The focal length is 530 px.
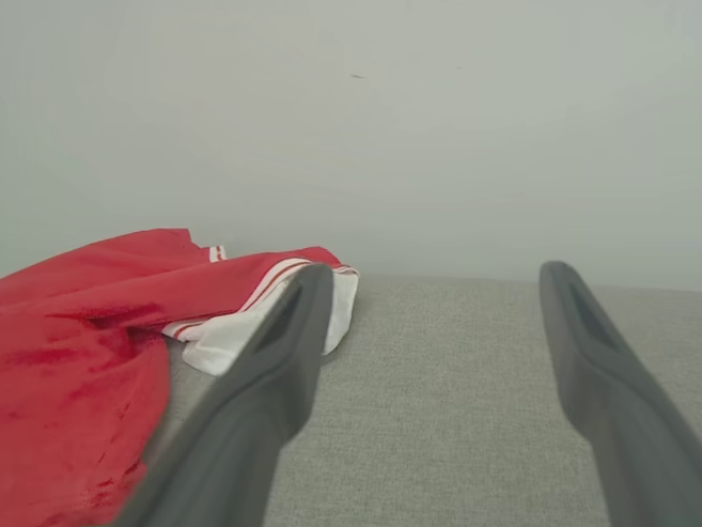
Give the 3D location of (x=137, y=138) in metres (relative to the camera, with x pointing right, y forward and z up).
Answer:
(-0.265, 0.703, 0.158)

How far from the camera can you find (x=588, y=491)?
0.833 feet

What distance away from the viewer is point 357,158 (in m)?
0.65

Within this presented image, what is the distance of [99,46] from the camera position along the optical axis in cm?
66.0

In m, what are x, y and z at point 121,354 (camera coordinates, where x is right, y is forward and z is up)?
(-0.148, 0.372, -0.059)

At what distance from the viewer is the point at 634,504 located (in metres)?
0.06

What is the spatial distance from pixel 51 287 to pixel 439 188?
404 mm

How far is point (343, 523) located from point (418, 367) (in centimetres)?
12.3

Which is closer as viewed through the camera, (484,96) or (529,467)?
(529,467)

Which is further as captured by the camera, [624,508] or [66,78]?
[66,78]

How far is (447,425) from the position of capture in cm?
30.6

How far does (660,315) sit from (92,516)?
0.40 metres

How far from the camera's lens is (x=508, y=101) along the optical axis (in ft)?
1.88

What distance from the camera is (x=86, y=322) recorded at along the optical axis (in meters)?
0.39

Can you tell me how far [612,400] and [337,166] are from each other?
610 mm

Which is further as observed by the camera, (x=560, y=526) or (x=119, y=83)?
(x=119, y=83)

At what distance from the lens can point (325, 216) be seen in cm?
69.3

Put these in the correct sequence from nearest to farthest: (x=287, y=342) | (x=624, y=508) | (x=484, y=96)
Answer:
(x=624, y=508) → (x=287, y=342) → (x=484, y=96)

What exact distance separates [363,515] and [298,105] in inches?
19.38

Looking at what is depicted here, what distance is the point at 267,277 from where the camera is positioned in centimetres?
41.4

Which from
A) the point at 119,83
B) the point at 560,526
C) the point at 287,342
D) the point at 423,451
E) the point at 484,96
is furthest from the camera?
the point at 119,83

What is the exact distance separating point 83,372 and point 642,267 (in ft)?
1.98

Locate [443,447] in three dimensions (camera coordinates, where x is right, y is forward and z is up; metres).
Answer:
(0.051, 0.293, -0.104)
